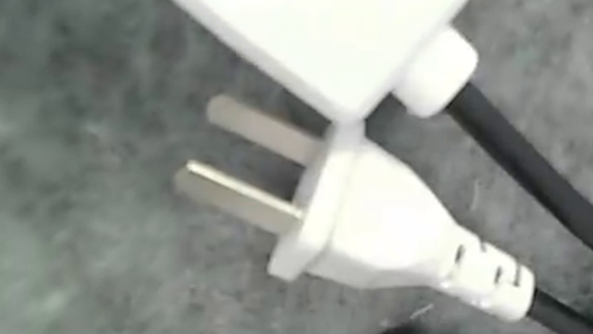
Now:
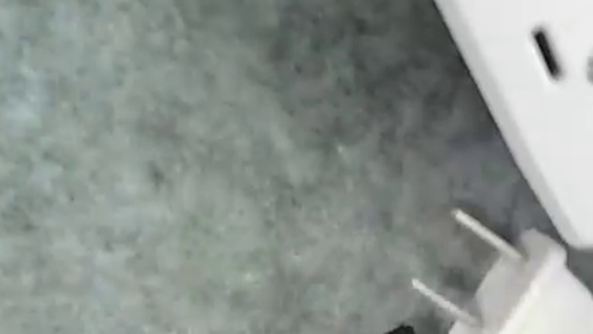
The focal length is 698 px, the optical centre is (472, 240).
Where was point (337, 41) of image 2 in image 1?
[34, 11]
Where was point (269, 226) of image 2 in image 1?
[54, 241]
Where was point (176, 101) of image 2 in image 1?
out of view
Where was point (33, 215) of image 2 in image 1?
out of view
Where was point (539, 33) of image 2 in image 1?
out of view
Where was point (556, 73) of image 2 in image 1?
out of view
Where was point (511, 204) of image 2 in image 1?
[295, 121]
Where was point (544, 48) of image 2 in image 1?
out of view
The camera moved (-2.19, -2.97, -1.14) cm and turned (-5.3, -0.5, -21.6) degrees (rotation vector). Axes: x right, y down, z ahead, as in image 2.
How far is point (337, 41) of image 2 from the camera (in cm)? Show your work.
In image 1: (34, 11)
Lens distortion: small
Without the rotation = (34, 11) rotated by (5.3, 0.5, 21.6) degrees = (154, -213)
Shift in y = -213 - 41 = -254 px
Pixels from centre = -213 - 240 = -453 px
Depth = (focal length * move down - pixels from centre * move ahead) / shift = (698 * (-2.97) - (-453) * (-1.14)) / (-254) = (-2073.06 - 516.42) / (-254) = -2589.48 / (-254) = 10.2 cm
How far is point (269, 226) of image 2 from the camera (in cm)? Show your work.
In image 1: (54, 241)
Lens distortion: small
Without the rotation = (54, 241) rotated by (5.3, 0.5, 21.6) degrees = (97, 23)
Shift in y = 23 - 226 = -203 px
Pixels from centre = 23 - 240 = -217 px
Depth = (focal length * move down - pixels from centre * move ahead) / shift = (698 * (-2.97) - (-217) * (-1.14)) / (-203) = (-2073.06 - 247.38) / (-203) = -2320.44 / (-203) = 11.4 cm
